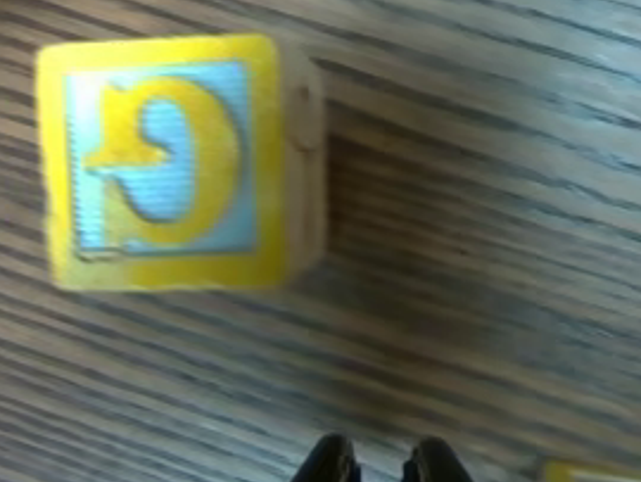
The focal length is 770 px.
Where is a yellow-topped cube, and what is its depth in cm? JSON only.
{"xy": [181, 119], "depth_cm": 9.0}
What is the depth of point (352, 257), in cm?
12.0
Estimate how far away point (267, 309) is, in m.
0.121
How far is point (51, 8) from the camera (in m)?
0.122
